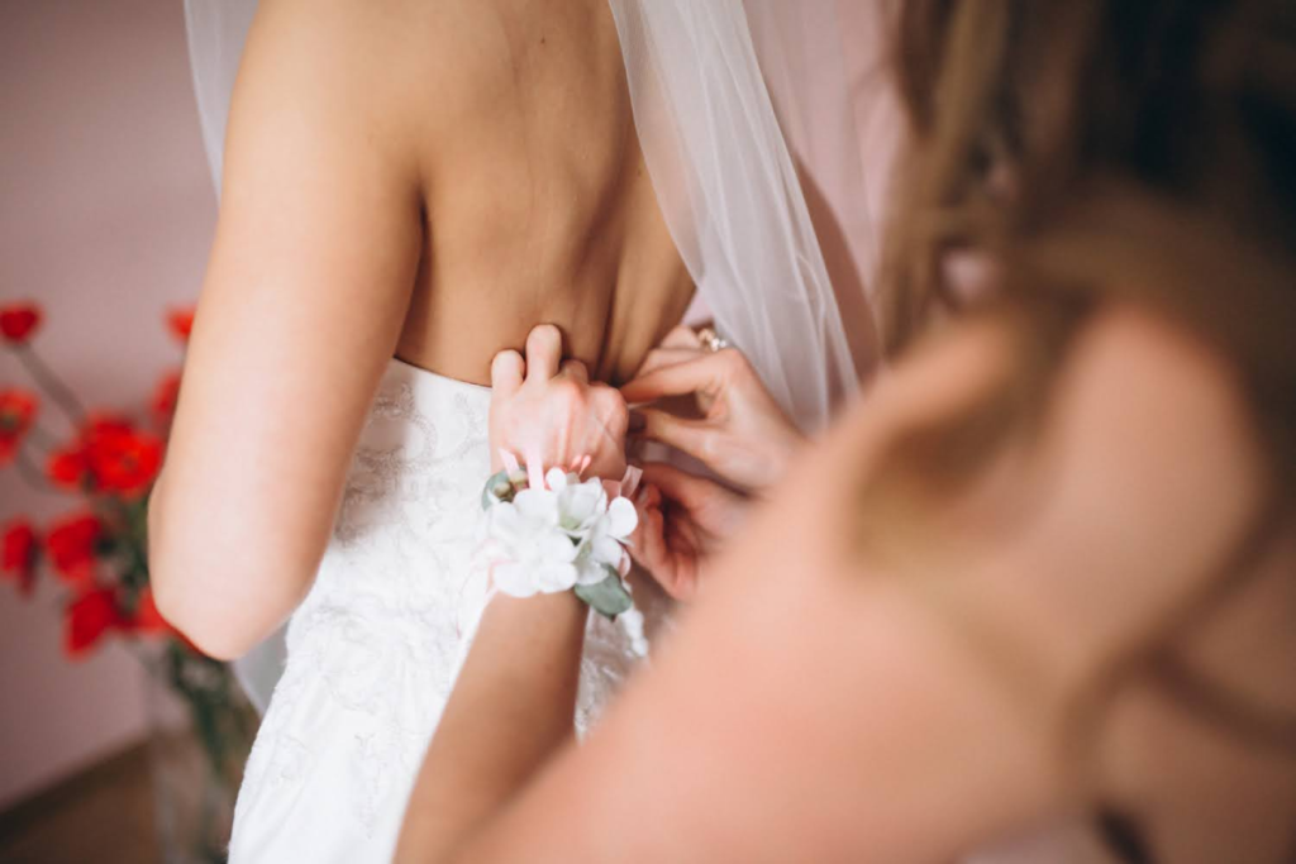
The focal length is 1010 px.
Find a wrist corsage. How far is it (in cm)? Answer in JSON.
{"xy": [563, 540], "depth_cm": 51.9}
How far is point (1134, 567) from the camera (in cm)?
30.3
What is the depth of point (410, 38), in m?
0.48
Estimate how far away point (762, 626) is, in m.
0.32
